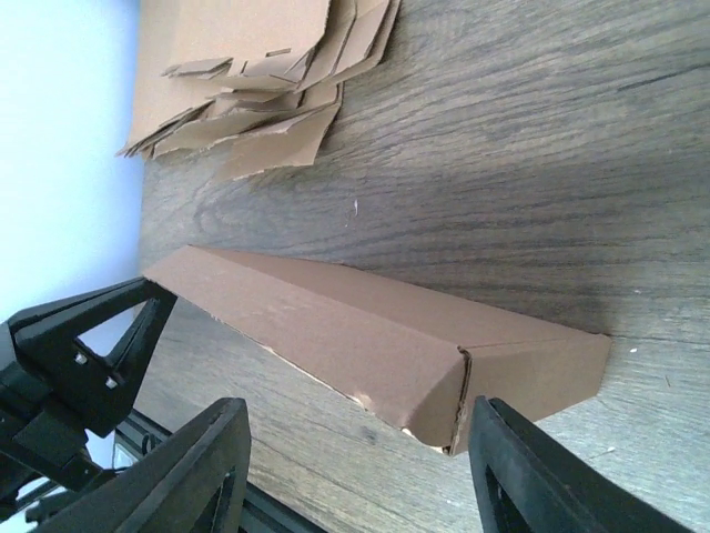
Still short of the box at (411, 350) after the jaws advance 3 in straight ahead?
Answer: no
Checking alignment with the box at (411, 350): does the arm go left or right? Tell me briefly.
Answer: Going by the photo, right.
